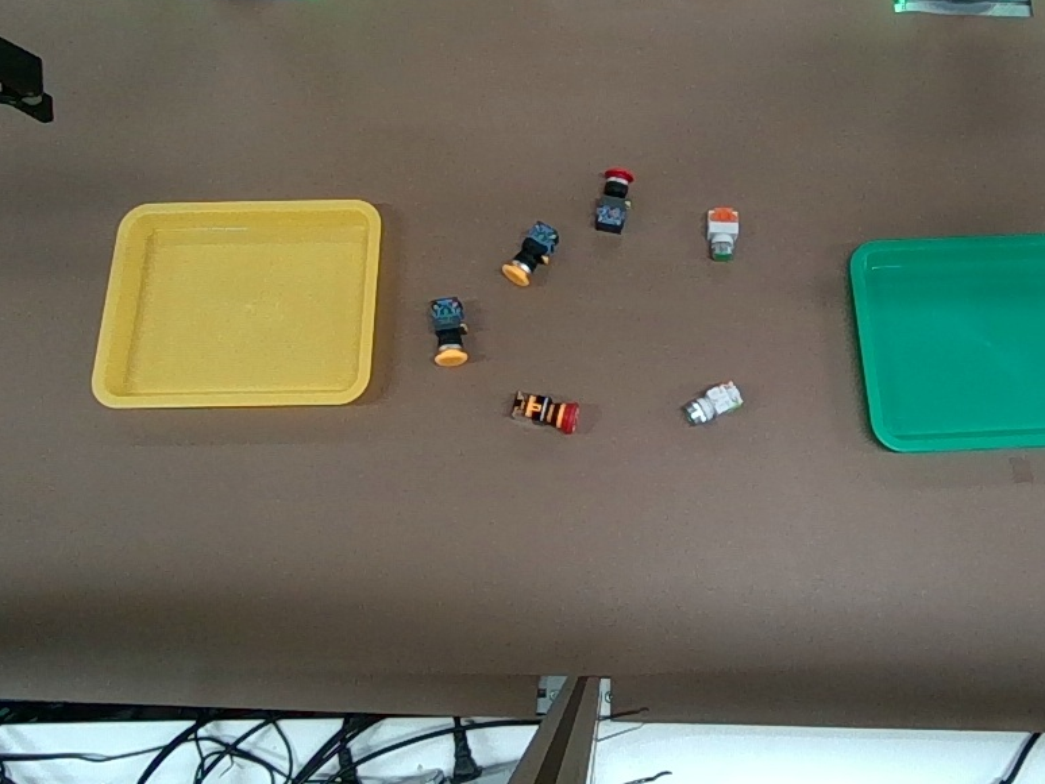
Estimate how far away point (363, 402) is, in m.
1.06
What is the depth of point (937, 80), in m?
1.21
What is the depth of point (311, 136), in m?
1.18
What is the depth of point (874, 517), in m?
1.02
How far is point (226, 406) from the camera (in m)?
1.06
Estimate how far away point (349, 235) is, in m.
1.13
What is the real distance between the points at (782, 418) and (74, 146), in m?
0.99
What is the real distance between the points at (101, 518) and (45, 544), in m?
0.07
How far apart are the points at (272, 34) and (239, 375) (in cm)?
49.2
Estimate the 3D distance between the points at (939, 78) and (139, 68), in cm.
109.9
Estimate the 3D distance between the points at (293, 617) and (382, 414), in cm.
24.3
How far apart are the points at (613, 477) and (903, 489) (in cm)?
34.0
